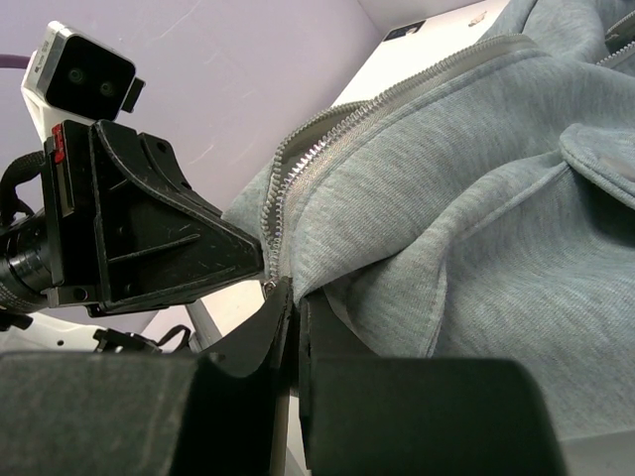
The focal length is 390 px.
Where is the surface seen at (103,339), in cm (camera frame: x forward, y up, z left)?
(47.0, -12.0, 25.8)

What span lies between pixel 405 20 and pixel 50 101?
78.1 centimetres

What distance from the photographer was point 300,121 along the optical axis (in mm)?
866

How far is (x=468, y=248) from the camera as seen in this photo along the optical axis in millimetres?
122

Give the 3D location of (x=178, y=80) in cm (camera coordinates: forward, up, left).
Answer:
(74.0, 29.6, 26.5)

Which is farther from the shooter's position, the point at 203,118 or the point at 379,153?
the point at 203,118

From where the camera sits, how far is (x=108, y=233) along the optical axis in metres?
0.198

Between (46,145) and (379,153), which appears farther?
(46,145)

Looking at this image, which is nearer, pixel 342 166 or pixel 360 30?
pixel 342 166

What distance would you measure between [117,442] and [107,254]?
185mm

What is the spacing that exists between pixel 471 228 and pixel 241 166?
75.5cm

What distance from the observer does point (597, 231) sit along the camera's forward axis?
134 millimetres

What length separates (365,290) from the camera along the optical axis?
13.0 cm

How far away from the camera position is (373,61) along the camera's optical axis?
0.817m

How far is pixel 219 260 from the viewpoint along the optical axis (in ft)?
0.602

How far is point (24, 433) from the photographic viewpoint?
32 mm

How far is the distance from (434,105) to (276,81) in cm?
75.8
